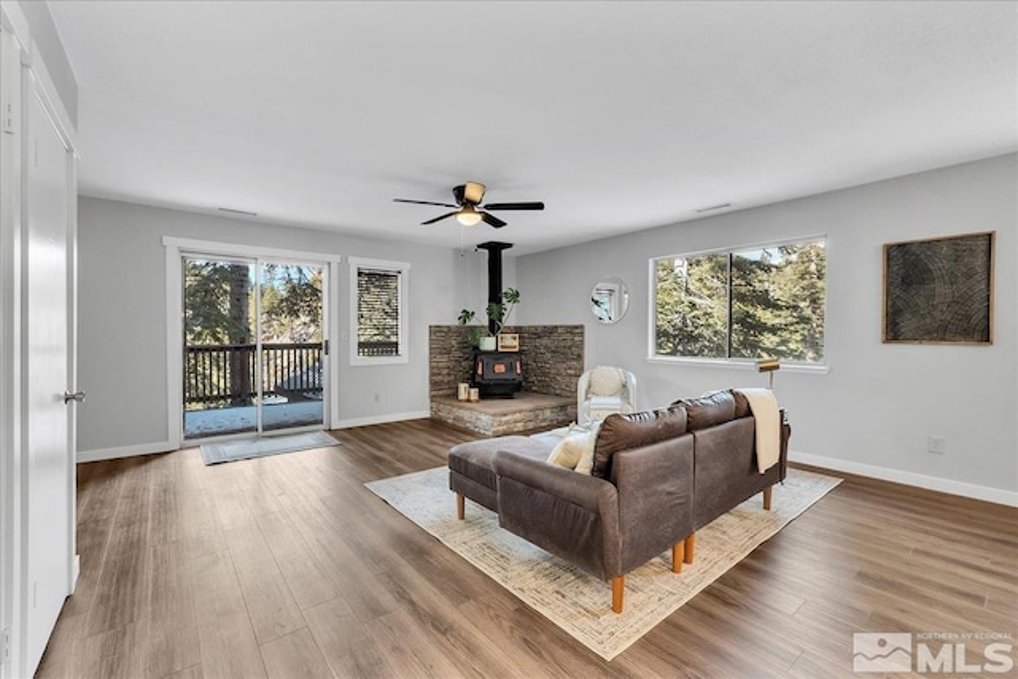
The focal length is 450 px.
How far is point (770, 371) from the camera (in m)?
3.574
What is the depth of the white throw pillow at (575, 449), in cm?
223.2
